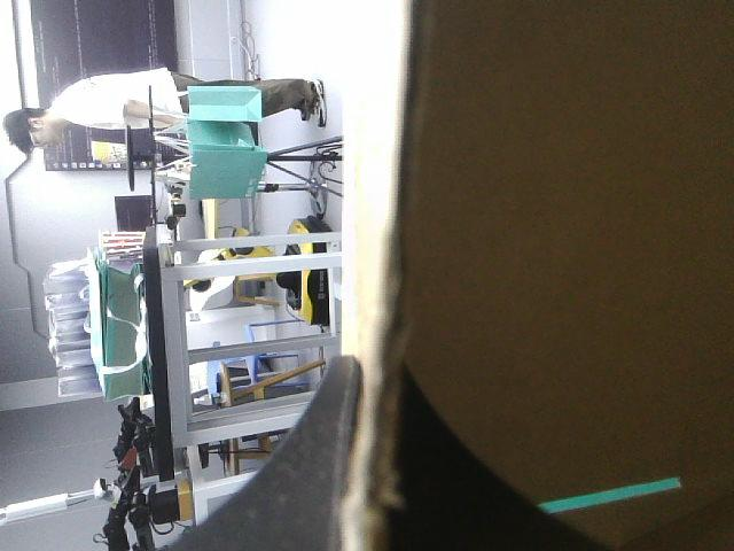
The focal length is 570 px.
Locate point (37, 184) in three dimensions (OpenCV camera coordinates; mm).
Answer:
(-3318, -645, 5851)

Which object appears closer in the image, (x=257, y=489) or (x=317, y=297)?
(x=257, y=489)

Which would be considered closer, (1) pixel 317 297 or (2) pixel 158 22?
(1) pixel 317 297

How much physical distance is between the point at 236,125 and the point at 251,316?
3.20 meters

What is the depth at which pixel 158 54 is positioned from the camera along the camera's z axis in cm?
563.8

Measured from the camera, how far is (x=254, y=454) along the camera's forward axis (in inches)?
140.59

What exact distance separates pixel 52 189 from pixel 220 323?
220.7 centimetres

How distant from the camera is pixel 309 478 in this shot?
0.242 ft

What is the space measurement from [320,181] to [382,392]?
3.80 metres

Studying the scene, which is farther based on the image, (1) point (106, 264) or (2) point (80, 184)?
(2) point (80, 184)

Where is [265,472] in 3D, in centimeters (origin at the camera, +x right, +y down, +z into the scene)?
(-1.3, 3.0, 7.5)

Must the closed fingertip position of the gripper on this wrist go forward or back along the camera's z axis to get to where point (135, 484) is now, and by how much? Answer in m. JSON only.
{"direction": "forward", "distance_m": 1.892}

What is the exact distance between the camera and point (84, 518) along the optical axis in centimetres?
377.7

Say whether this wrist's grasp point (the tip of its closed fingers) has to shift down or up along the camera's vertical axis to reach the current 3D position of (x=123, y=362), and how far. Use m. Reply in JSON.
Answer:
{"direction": "down", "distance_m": 0.387}

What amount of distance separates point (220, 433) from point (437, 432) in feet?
7.29

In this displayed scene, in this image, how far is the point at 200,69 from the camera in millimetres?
5707

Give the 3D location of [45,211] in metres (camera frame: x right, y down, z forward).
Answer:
(-3.271, -0.367, 5.912)

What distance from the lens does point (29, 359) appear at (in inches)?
242.67

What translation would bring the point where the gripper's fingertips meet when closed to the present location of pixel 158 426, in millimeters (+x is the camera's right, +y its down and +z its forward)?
(-710, 593, 1871)

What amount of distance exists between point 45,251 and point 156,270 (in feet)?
15.73

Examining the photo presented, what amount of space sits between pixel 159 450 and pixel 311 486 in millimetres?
2156

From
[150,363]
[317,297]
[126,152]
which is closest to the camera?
[150,363]

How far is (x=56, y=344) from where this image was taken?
251.8cm

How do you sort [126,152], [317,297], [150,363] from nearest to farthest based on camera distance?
[150,363]
[126,152]
[317,297]

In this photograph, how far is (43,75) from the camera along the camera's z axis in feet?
18.06

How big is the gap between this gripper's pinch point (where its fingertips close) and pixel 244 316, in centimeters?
600.3

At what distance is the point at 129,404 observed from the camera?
108.13 inches
